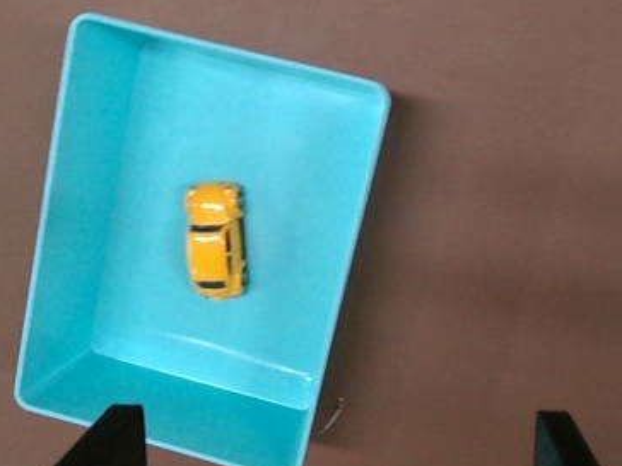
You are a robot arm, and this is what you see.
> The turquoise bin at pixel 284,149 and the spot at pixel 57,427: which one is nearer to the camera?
turquoise bin at pixel 284,149
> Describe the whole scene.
A turquoise rectangular bin sits at an angle on a plain brown surface, with a small yellow toy car inside it. Two dark gripper fingers show at the bottom edge of the photo.
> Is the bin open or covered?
The bin is open, with nothing covering its top.
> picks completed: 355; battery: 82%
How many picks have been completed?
355 picks have been completed.
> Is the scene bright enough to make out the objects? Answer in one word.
Yes
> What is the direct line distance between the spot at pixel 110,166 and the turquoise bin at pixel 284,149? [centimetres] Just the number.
15.4
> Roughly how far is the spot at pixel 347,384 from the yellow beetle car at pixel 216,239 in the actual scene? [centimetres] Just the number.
18.1
